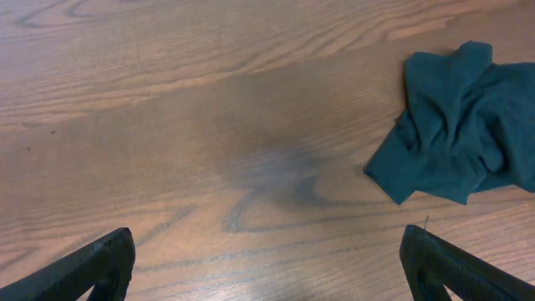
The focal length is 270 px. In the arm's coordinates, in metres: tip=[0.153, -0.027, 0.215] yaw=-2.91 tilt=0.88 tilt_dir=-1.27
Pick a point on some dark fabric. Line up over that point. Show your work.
Dark fabric: pixel (456, 151)
Going straight down, the gripper lands at: (281, 269)
Offset right in the image ≈ 0.193 m
Offset up in the image ≈ 0.117 m
Image right, in the arm's axes = (cos(yaw), sin(yaw)) = (cos(-2.91), sin(-2.91)) = (-0.973, -0.230)
Image up, in the arm's axes = (-sin(yaw), cos(yaw)) = (0.230, -0.973)
Move = offset right × image right + offset up × image up = 0.193 × (-0.973, -0.230) + 0.117 × (0.230, -0.973) = (-0.161, -0.158) m
Target = tip + move = (0.153, -0.027) + (-0.161, -0.158) = (-0.008, -0.185) m
Length of the move = √((-0.161)² + (-0.158)²) = 0.226 m
Lined up before moving (within 0.02 m)? 0.226 ≥ 0.02, so no
